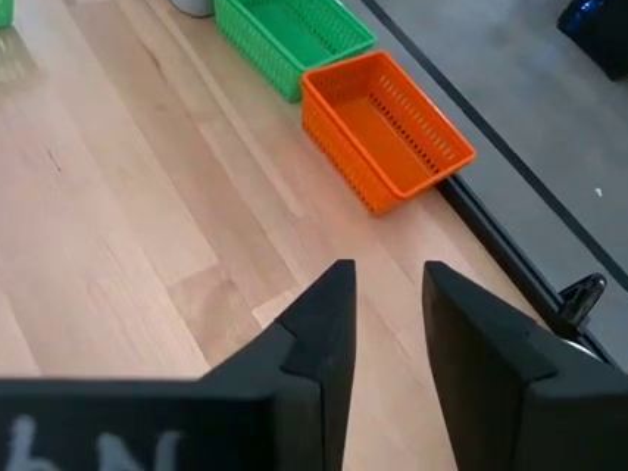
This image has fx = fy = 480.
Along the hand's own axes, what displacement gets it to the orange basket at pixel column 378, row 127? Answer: right 2.7 cm, down 4.7 cm, forward 42.5 cm
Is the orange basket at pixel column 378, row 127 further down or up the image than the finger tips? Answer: up
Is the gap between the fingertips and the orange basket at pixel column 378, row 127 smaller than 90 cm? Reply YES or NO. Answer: YES
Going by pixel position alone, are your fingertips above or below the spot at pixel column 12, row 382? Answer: above
